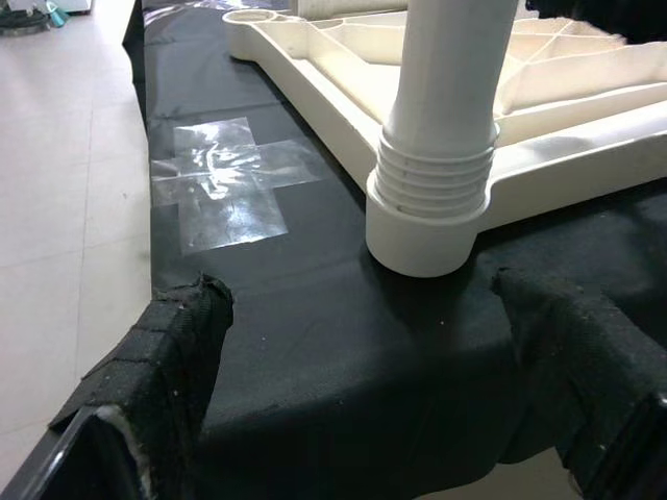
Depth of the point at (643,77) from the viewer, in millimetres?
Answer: 333 mm
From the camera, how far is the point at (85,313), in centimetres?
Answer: 104.0 cm
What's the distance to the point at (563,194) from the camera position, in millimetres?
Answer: 227 mm
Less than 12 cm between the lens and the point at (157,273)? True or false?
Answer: False
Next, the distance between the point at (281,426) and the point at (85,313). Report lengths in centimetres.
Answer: 107.2 cm
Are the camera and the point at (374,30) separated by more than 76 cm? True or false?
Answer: False
